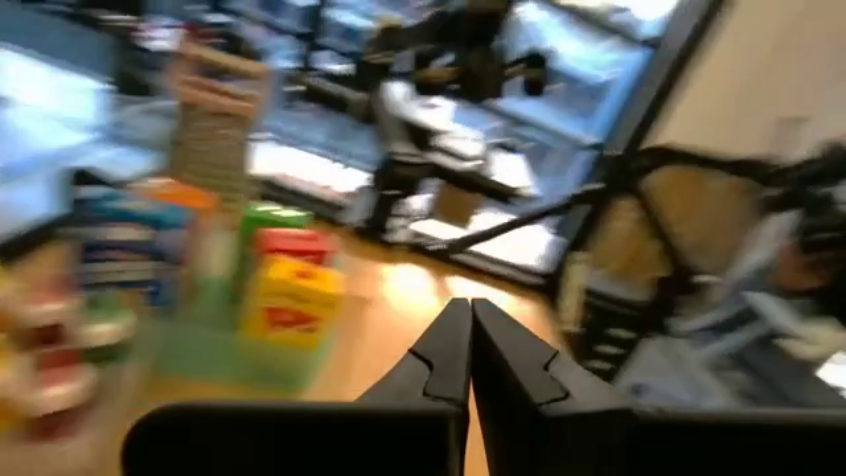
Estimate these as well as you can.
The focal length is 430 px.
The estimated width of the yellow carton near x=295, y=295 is 8.3 cm.
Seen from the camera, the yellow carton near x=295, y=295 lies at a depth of 40.0 cm.
